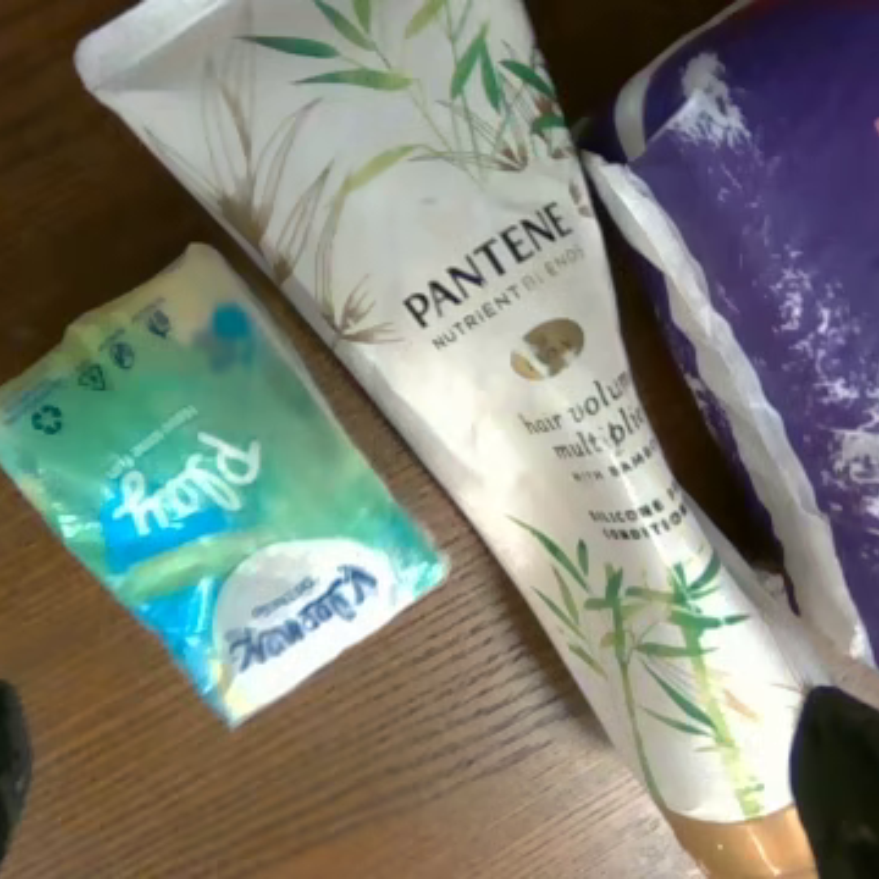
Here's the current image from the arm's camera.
If the teal tissue packet at (164, 438) and the white Pantene tube were packed into a tray keeping their left-to-right order from the photo, which end would the teal tissue packet at (164, 438) go in, right or left?
left
If the camera image is displayed rotated a half-turn, which side, right or left, would the white Pantene tube be on relative to the teal tissue packet at (164, 438)?
left
If the photo were read like a map with north at the top, which of the white Pantene tube or the teal tissue packet at (164, 438) would be further south?
the teal tissue packet
